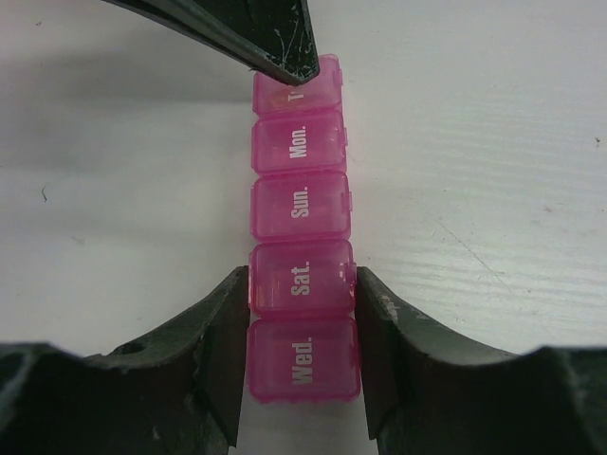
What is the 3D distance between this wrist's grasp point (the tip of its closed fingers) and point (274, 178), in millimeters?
40

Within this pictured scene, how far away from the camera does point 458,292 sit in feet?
0.482

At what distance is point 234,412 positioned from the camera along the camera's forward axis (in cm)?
10.7

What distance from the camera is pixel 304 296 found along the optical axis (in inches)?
5.22

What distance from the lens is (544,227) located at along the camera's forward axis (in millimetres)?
150

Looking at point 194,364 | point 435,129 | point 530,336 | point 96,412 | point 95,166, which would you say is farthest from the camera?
point 95,166

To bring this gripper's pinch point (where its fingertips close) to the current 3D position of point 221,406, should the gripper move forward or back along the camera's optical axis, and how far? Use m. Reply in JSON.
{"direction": "back", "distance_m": 0.059}

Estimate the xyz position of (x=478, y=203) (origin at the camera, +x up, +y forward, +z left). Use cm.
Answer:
(1.0, 15.7, -7.2)

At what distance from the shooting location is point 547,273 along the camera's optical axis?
5.67 inches

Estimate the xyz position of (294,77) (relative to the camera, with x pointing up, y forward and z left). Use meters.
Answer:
(0.058, 0.144, 0.006)

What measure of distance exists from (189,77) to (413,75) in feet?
0.395

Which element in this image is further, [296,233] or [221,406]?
[296,233]

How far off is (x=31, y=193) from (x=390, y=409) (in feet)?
0.683

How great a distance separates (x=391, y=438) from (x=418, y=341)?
29 mm

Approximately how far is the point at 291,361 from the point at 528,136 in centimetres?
14.0

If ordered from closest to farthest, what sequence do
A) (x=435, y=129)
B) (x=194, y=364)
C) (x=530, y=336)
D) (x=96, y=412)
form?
(x=96, y=412)
(x=194, y=364)
(x=530, y=336)
(x=435, y=129)

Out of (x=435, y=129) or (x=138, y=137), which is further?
(x=138, y=137)

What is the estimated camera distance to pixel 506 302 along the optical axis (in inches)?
5.63

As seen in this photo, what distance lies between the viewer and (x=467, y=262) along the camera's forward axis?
150mm

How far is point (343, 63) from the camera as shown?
19.1 cm

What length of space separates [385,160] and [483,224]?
50 mm

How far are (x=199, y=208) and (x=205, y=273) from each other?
32 mm

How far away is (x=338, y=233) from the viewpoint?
139mm

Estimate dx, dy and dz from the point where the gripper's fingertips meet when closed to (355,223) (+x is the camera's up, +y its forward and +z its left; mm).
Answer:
(21, 14, -22)

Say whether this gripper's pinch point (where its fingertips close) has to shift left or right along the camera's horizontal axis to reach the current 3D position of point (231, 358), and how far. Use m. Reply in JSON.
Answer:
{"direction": "left", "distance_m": 0.019}

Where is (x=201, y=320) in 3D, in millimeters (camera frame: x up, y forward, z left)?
(-23, 91, 27)

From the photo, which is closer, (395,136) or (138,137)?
(395,136)
